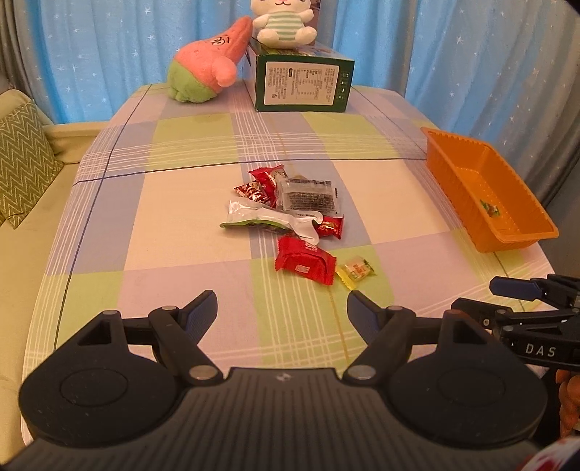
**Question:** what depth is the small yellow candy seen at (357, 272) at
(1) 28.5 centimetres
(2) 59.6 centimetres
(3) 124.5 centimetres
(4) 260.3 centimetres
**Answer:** 1

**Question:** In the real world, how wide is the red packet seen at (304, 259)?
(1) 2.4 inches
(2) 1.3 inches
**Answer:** 2

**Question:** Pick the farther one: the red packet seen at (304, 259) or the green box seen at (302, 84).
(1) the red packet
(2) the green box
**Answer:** 2

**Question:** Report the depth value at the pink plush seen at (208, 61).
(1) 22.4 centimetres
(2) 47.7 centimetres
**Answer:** 2

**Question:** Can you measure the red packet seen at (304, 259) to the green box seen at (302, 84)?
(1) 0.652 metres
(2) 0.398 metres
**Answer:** 2

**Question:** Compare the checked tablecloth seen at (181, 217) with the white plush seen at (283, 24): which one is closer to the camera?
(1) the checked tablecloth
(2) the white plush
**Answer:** 1

